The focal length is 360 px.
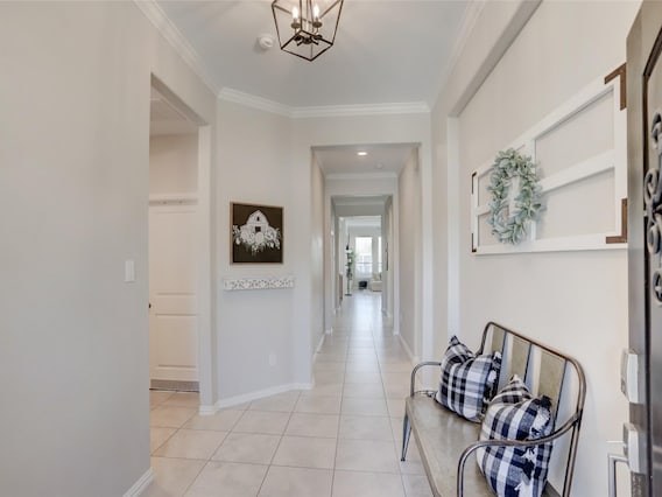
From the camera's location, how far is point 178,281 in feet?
12.6

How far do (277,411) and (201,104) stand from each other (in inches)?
105

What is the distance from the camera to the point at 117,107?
183 cm

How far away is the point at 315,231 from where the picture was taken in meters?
4.70

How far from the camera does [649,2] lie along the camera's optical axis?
57 cm

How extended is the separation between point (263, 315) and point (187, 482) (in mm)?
1543

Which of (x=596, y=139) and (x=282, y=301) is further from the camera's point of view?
(x=282, y=301)

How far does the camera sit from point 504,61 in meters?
2.03

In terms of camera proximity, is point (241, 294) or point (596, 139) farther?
point (241, 294)

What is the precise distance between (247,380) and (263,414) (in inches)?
16.0

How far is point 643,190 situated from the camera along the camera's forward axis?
595 mm

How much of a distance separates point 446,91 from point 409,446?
2.75 metres

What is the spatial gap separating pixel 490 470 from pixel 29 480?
1733 millimetres

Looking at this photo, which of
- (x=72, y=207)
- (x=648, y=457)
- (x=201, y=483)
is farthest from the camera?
(x=201, y=483)

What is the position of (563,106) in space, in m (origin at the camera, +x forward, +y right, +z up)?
(1.41, 0.87, 0.53)

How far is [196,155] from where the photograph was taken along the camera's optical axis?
377 centimetres

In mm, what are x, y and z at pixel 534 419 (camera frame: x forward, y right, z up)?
(1371, 745, -628)

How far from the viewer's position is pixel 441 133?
10.6 feet

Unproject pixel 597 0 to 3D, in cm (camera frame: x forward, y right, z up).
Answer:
(123, 87, 81)

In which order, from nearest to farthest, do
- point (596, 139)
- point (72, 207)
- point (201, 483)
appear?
point (596, 139), point (72, 207), point (201, 483)

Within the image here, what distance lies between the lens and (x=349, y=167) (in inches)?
228

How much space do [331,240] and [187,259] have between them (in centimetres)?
442

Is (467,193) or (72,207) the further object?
(467,193)
